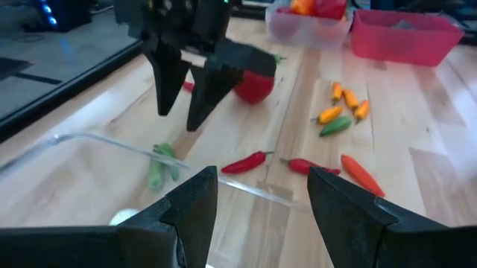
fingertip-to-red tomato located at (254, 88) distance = 0.24 metres.
